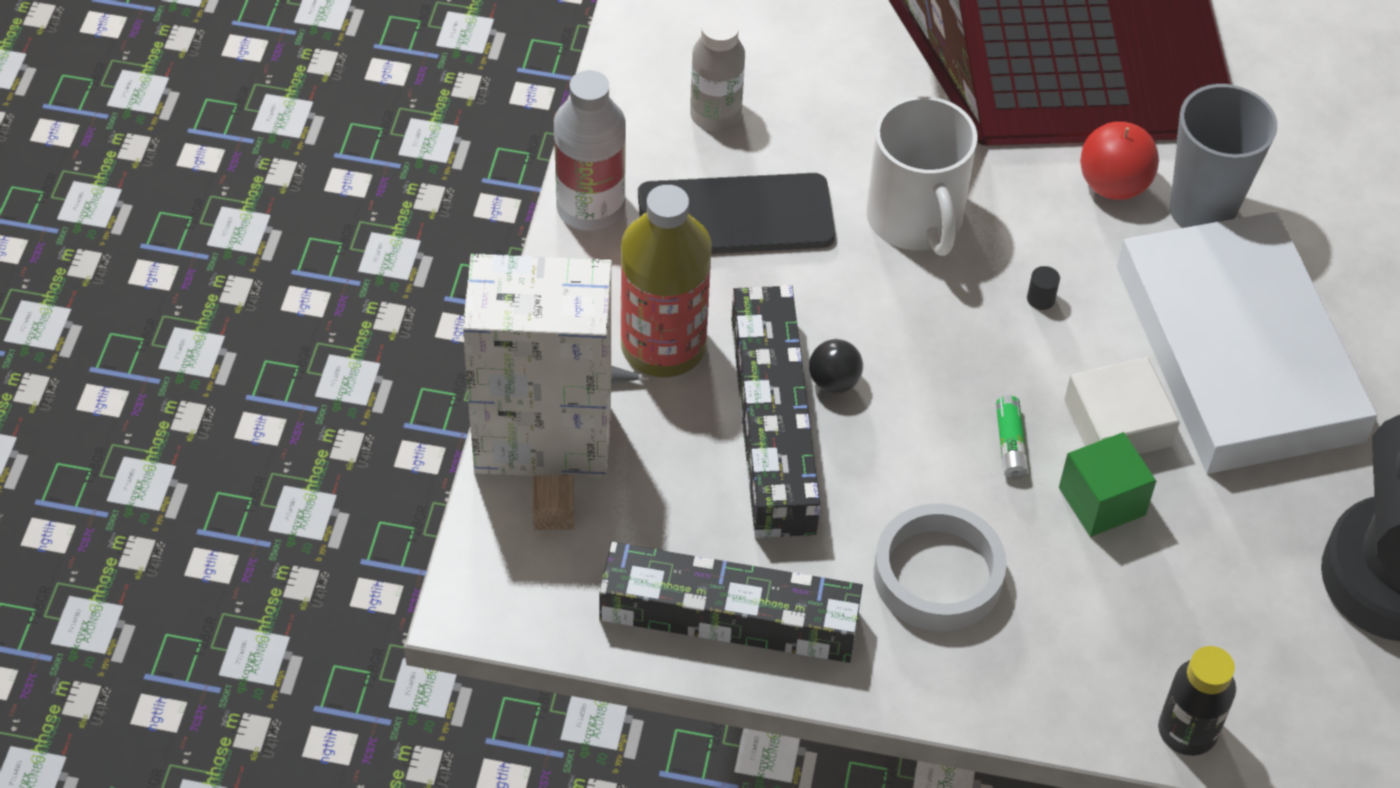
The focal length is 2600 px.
[request] Along the viewing direction, how far away is the bottle at (665, 286)?
[reply] about 1.9 m
[request] Checking: how far is the point at (1245, 301) from my camera right now?
[reply] about 2.0 m
[request] From where this photo was taken, how far away is the battery at (1011, 437)?
[reply] about 1.9 m
[request] Distance, the bottle at (665, 286) to the battery at (1011, 437)?
[reply] about 0.3 m
[request] I need to know if the box at (730, 602) is closer than 1.4 m to the camera.
[reply] no
[request] i need the depth for the cap at (1043, 287)
[reply] about 2.0 m
[request] The point at (648, 723) vs the point at (142, 54): is the first one nearer the camera?
[reply] yes
